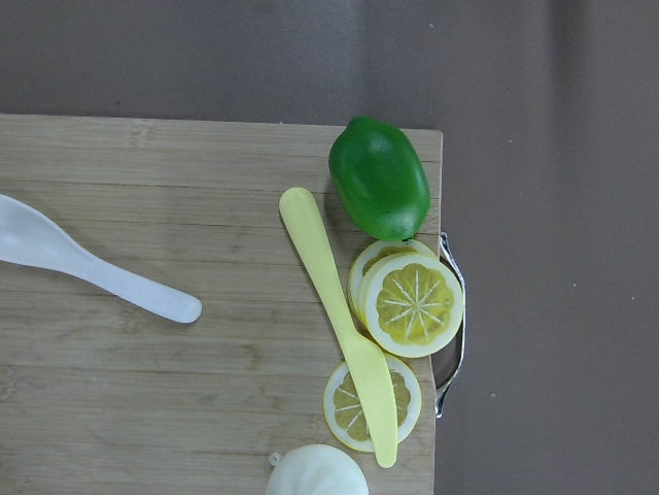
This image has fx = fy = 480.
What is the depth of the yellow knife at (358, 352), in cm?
28.6
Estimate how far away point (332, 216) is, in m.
0.29
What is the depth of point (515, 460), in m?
0.30
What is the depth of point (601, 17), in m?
0.32
